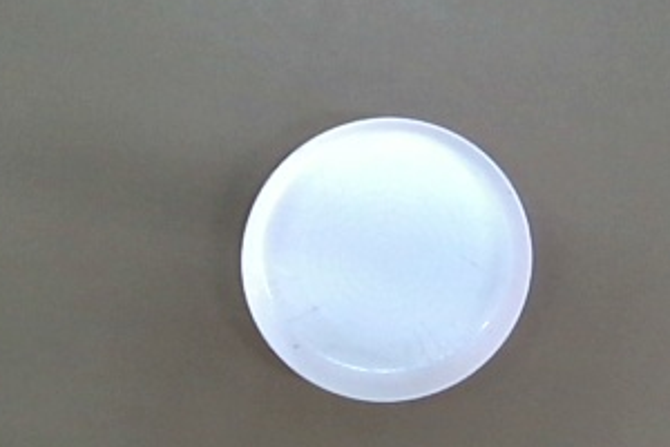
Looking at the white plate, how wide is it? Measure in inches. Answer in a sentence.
My estimate is 7.3 inches.

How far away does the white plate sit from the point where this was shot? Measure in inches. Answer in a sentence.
It's roughly 22.3 inches from the lens.

